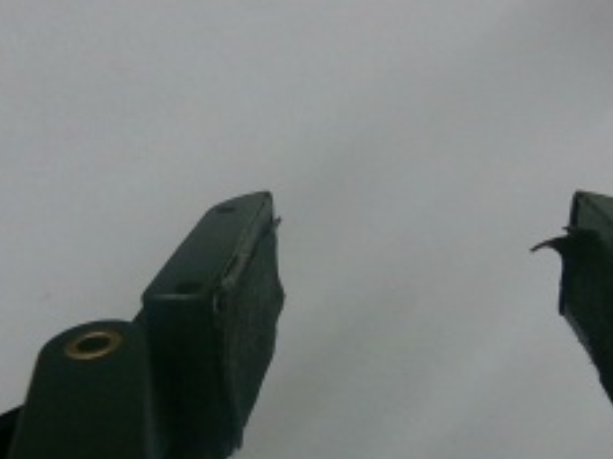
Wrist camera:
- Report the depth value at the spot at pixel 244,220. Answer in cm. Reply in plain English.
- The depth of the spot at pixel 244,220 is 9.9 cm.
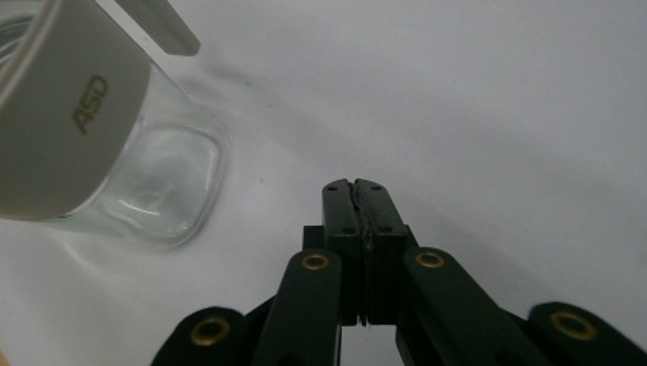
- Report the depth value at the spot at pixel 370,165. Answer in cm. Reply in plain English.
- The depth of the spot at pixel 370,165 is 17.5 cm.
